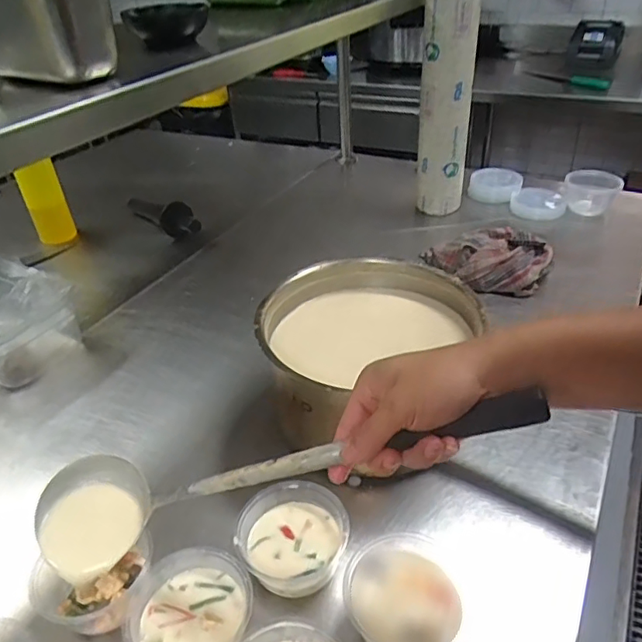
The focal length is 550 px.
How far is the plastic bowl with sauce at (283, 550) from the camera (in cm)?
52.5
